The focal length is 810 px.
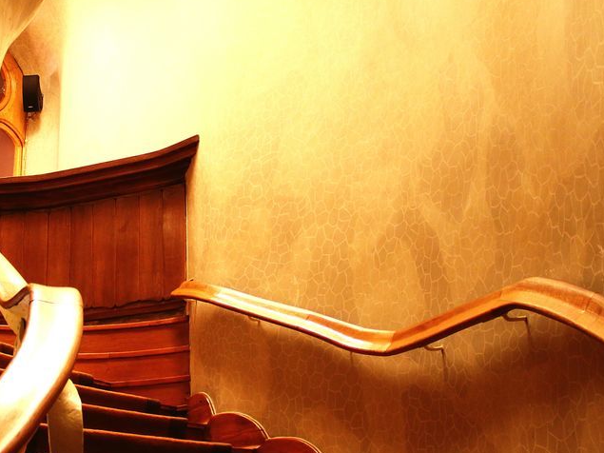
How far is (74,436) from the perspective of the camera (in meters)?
1.75

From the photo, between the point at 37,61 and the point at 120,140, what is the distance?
1918 millimetres

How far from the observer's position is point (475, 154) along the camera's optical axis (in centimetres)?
283

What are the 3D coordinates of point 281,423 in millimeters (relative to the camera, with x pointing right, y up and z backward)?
(-96, -836, -3556)

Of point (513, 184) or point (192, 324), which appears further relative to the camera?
point (192, 324)

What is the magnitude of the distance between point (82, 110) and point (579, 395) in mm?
4567

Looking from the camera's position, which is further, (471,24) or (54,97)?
(54,97)

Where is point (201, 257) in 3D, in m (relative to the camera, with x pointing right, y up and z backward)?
(-0.54, -0.17, -4.37)

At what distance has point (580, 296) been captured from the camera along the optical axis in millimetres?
2111

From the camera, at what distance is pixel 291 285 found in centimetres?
374

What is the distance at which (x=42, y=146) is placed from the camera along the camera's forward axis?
659 cm

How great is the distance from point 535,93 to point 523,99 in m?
0.06

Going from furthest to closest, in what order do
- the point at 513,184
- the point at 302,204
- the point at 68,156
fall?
1. the point at 68,156
2. the point at 302,204
3. the point at 513,184

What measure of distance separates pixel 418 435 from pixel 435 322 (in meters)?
0.46

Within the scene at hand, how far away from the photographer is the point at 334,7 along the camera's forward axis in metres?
3.77

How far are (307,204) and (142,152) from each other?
6.09 feet

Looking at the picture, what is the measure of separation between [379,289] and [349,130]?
28.8 inches

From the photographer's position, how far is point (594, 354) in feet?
7.25

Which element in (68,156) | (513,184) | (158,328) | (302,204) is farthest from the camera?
(68,156)

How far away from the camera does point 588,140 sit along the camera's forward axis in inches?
92.0

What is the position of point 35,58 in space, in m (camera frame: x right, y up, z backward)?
(-2.32, 1.47, -6.83)

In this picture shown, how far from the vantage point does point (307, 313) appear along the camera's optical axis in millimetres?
3350

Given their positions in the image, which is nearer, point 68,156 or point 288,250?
point 288,250
